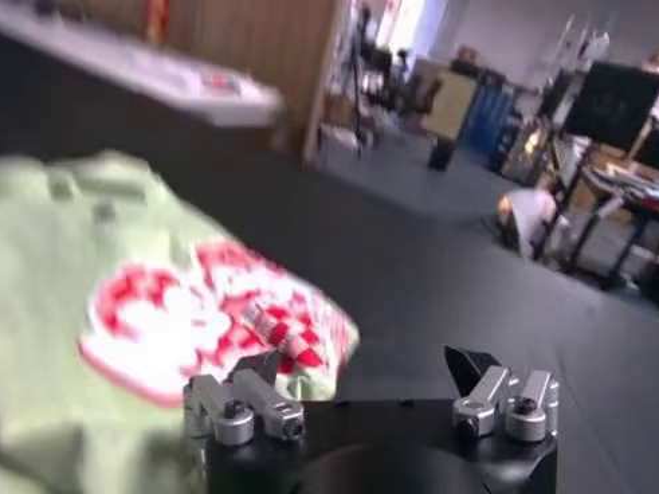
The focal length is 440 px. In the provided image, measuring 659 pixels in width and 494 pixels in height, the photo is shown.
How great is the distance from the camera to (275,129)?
132.7 cm

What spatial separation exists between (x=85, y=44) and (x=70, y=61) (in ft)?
0.892

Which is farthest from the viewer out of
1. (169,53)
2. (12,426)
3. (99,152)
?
(169,53)

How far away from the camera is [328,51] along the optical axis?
109.4 cm

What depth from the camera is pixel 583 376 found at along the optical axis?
35.9 centimetres

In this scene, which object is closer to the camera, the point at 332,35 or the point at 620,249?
the point at 332,35

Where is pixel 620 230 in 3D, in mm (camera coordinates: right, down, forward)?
(2232, -129, 3294)

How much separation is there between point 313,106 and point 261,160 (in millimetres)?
568

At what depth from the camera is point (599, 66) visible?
6.236ft

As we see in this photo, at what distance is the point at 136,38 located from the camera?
1.462 metres

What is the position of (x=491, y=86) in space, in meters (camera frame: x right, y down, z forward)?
(2.617, -2.580, 7.051)

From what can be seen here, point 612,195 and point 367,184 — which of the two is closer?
point 612,195

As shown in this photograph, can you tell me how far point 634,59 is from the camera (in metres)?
6.015

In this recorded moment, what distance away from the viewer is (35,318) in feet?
0.686

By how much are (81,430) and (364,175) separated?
391.0 cm

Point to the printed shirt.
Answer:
(74, 297)

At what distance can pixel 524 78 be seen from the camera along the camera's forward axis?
6734mm

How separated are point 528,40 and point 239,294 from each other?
7.644 m
